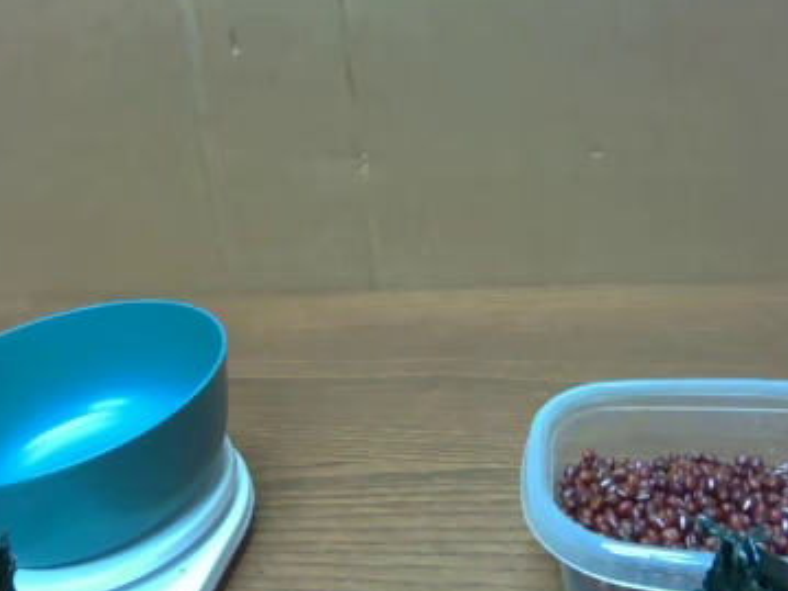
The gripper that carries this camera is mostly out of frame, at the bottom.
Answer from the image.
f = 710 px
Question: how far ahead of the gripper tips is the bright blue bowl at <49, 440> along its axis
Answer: about 26.6 centimeters

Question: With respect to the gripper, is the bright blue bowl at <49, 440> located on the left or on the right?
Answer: left

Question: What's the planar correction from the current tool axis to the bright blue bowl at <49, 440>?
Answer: left: 18.1 centimeters, then down: 16.4 centimeters

